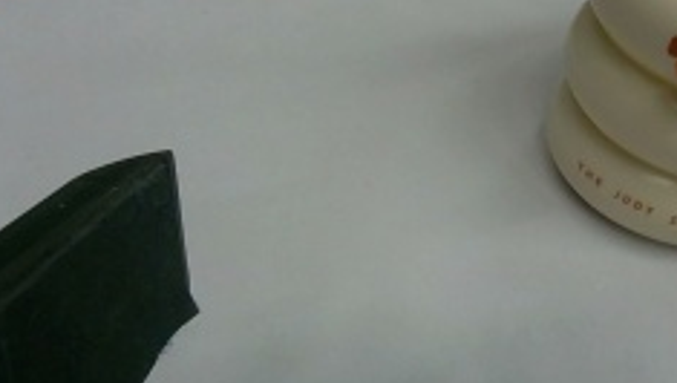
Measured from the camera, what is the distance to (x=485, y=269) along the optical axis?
0.704ft

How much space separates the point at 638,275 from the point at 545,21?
162mm

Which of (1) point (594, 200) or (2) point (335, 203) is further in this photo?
(2) point (335, 203)

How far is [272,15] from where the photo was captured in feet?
1.05

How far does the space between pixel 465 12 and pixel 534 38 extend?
0.04 meters

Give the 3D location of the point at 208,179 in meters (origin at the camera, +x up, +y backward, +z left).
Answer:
(0.005, -0.246, 0.048)

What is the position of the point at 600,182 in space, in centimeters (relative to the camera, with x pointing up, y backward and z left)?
(0.3, -21.0, -9.2)

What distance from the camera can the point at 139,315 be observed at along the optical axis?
0.08m

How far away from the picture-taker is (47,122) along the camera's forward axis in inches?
10.58

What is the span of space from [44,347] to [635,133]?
0.17 meters

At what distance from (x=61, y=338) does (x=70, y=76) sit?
248 millimetres

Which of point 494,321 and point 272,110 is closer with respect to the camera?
point 494,321

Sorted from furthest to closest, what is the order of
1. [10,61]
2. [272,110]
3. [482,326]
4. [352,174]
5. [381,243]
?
1. [10,61]
2. [272,110]
3. [352,174]
4. [381,243]
5. [482,326]

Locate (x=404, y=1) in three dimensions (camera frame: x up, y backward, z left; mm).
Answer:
(102, -330, -36)

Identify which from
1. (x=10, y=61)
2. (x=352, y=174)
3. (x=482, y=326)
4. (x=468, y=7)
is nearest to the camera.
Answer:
(x=482, y=326)

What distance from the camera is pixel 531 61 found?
0.29 metres

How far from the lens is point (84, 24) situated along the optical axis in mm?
315

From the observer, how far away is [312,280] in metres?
0.21

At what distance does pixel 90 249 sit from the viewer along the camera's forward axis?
7.0cm

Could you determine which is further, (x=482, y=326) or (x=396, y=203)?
(x=396, y=203)

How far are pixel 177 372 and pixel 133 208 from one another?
13.1cm

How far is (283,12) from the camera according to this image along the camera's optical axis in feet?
1.06

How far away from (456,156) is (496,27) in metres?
0.10
